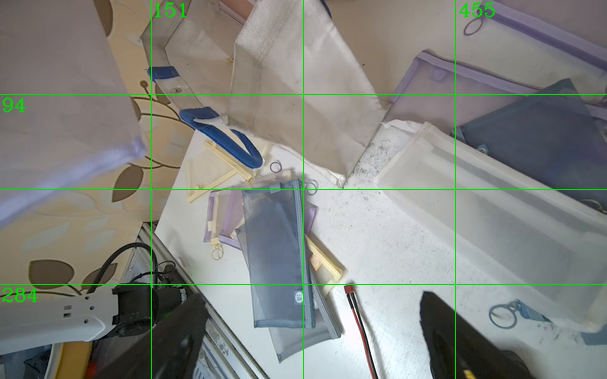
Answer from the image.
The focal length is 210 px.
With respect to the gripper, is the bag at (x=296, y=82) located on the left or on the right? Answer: Left
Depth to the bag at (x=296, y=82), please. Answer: 22.5 centimetres
